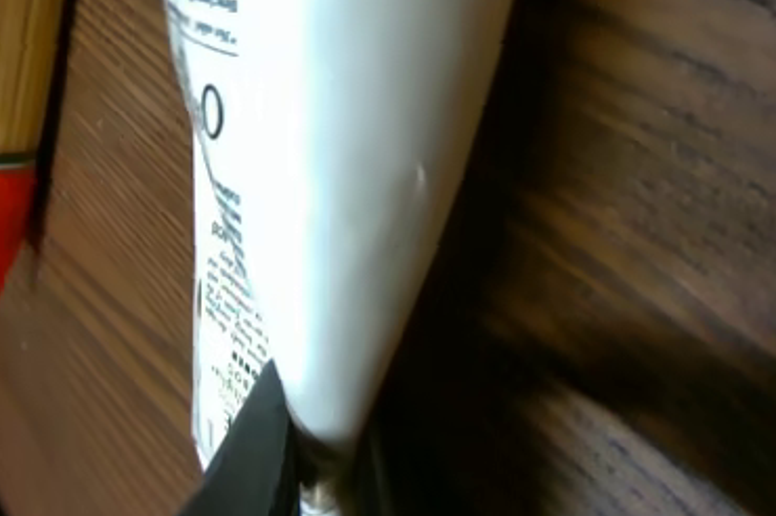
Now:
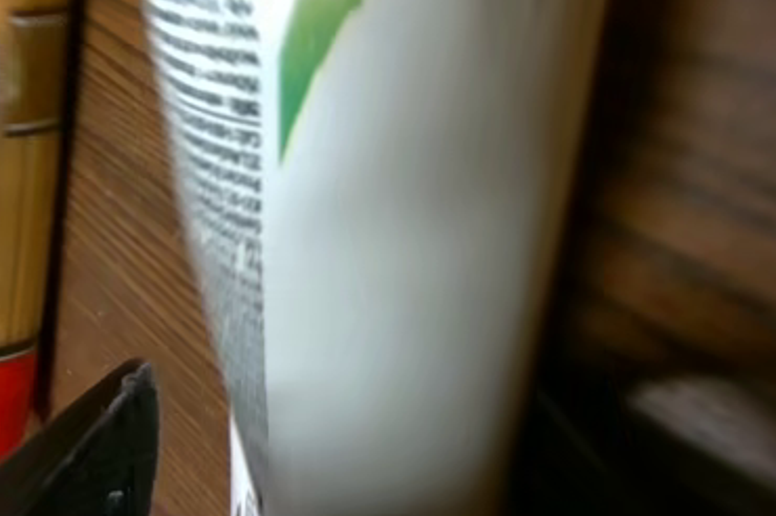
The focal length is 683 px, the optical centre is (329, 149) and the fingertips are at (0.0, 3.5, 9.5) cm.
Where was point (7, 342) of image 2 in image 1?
[4, 151]
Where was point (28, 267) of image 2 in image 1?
[31, 75]
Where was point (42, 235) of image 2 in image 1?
[49, 44]
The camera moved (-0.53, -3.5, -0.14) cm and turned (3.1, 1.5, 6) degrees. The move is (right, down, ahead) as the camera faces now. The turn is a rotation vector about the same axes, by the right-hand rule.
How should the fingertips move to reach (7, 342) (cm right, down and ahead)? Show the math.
Same point in image 1: (4, 151)
Lens distortion: small
With the camera's turn undone = (4, 151) rotated by (-3.1, -1.5, -6) degrees = (-15, 224)
Parallax in y = 224 - 342 = -118 px
Pixels from centre = 224 - 149 = 75 px
Depth = (focal length × move down - pixels from centre × move ahead) / parallax = (683 × (-3.5) - 75 × (-0.14)) / (-118) = (-2390.5 - (-10.5)) / (-118) = -2380 / (-118) = 20.2 cm
Right of the camera = (x - centre x) × depth / focal length = (7 - 329) × 20.2 / 683 = -9.5 cm
Down from the camera = (y - centre y) × depth / focal length = (342 - 149) × 20.2 / 683 = 5.7 cm
Offset = (right, down, depth) - fingertips = (-9.5, 5.7, 20.2) - (0.0, 3.5, 9.5) = (-9.5, 2.2, 10.7) cm
Would closing now pinch that exact spot? no
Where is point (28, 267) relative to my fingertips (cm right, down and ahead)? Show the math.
Same point in image 1: (31, 75)
Lens distortion: small
With the camera's turn undone = (31, 75) rotated by (-3.1, -1.5, -6) degrees = (6, 144)
Parallax in y = 144 - 267 = -123 px
Pixels from centre = 144 - 149 = -5 px
Depth = (focal length × move down - pixels from centre × move ahead) / parallax = (683 × (-3.5) - (-5) × (-0.14)) / (-123) = (-2390.5 - 0.7) / (-123) = -2391.2 / (-123) = 19.4 cm
Right of the camera = (x - centre x) × depth / focal length = (28 - 329) × 19.4 / 683 = -8.5 cm
Down from the camera = (y - centre y) × depth / focal length = (267 - 149) × 19.4 / 683 = 3.4 cm
Offset = (right, down, depth) - fingertips = (-8.5, 3.4, 19.4) - (0.0, 3.5, 9.5) = (-8.5, -0.1, 9.9) cm
Would closing now pinch that exact spot? no
